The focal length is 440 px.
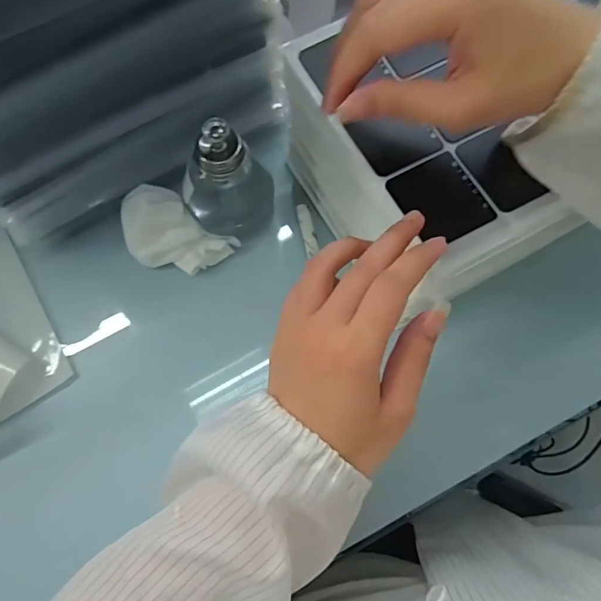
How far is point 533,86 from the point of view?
0.736 ft

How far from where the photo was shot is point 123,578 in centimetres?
22.5

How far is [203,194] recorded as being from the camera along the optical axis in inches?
15.19

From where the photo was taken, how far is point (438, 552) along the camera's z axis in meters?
0.34

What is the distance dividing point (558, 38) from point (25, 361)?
1.339ft

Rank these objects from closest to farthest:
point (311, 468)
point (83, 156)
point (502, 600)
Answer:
1. point (311, 468)
2. point (502, 600)
3. point (83, 156)

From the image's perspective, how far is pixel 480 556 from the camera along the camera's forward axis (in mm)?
322

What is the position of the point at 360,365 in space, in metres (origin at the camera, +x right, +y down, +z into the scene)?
(0.028, 0.032, 0.217)

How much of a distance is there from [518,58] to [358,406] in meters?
0.18

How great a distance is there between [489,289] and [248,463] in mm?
285

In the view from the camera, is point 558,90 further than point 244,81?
No

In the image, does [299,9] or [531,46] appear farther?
[299,9]

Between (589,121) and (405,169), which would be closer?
(589,121)

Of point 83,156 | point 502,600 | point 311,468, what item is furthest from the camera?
point 83,156

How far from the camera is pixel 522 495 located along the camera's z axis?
0.51 meters

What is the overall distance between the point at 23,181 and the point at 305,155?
23.0 cm

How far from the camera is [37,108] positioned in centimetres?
30.5

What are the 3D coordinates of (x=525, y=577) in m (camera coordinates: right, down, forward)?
(0.136, 0.170, 0.281)

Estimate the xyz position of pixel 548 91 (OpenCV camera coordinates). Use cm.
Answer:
(11.4, -9.7, 22.6)

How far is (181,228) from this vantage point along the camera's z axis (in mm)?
381

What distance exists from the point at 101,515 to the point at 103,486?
29mm

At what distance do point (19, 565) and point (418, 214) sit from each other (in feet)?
1.41

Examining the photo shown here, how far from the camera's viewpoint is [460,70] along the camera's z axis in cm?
22.7
